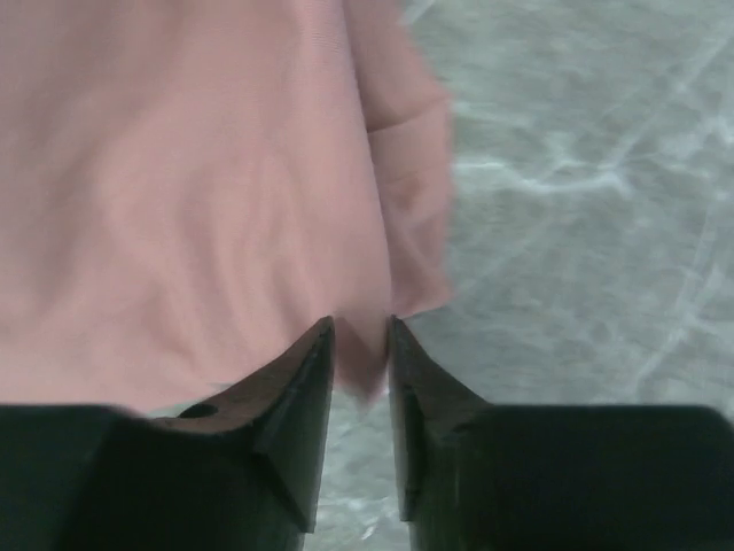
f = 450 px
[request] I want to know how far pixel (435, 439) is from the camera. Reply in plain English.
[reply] Pixel (435, 439) lies at roughly 6.9 cm from the camera.
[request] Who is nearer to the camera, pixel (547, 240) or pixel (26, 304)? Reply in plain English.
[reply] Measured from the camera, the closer of pixel (547, 240) and pixel (26, 304) is pixel (26, 304).
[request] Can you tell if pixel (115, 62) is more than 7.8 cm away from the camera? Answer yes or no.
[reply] Yes.
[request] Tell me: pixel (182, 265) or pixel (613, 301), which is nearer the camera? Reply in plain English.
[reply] Comparing pixel (182, 265) and pixel (613, 301), the smaller distance from the camera belongs to pixel (182, 265).
